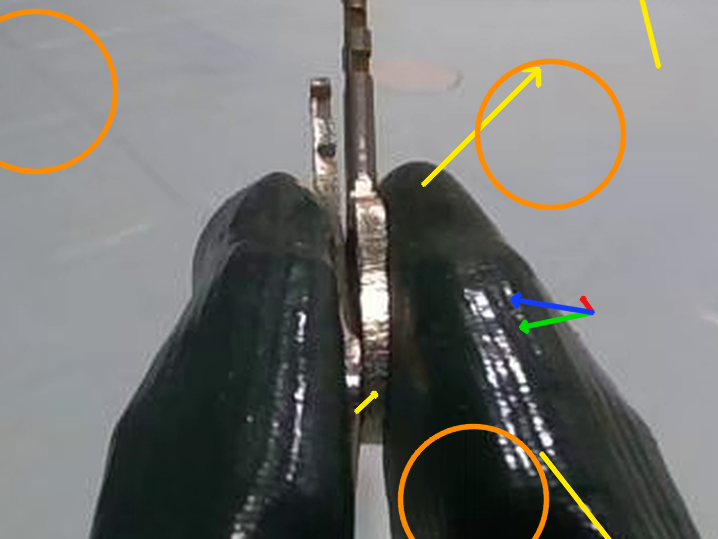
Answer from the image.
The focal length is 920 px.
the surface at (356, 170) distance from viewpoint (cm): 9.7
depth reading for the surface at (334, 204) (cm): 9.8
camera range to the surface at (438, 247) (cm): 7.9
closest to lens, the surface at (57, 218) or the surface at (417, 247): surface at (417, 247)
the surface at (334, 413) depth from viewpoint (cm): 6.7
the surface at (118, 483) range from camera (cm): 6.4
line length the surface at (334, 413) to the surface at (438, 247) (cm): 1.9
